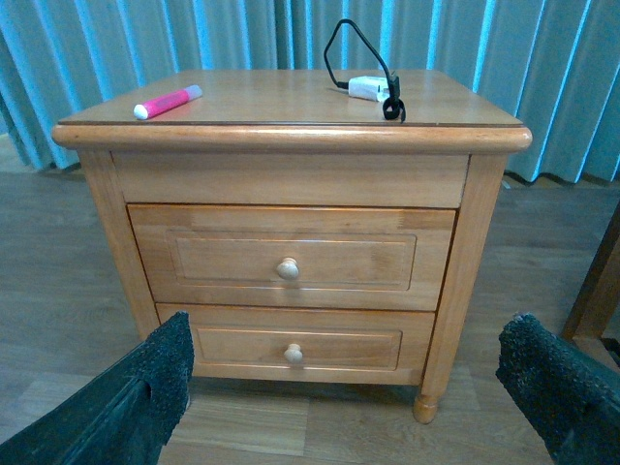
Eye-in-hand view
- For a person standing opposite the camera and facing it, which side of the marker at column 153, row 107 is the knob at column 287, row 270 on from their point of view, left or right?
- left
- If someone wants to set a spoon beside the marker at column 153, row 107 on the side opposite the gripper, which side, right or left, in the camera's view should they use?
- left
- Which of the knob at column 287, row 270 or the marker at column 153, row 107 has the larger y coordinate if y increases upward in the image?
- the marker
